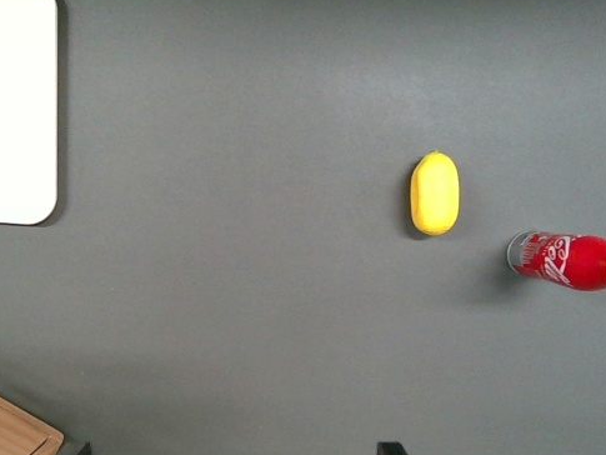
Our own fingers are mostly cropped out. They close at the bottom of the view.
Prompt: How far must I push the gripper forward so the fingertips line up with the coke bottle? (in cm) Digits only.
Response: 27.2

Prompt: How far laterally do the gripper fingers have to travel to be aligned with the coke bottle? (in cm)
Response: 28.6 to the right

